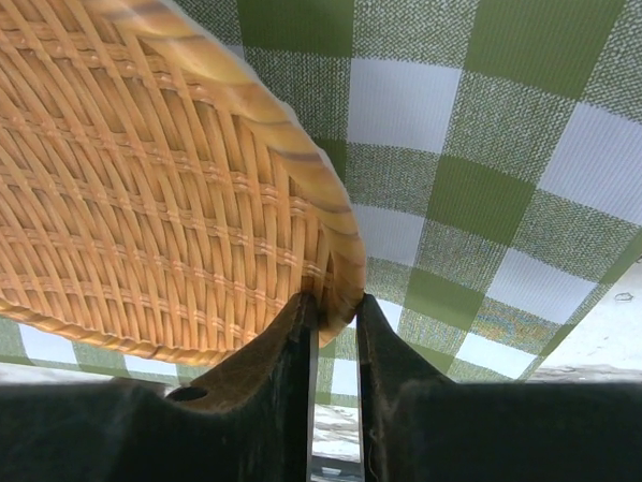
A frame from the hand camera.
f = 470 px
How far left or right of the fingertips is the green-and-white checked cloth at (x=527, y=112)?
Looks like 1.8 inches to the right.

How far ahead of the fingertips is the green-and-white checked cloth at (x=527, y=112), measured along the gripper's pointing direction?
The green-and-white checked cloth at (x=527, y=112) is 0.3 inches ahead.

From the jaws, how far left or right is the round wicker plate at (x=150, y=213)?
Something like 2.2 inches to the left.

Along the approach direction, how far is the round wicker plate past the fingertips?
Approx. 0.6 inches.

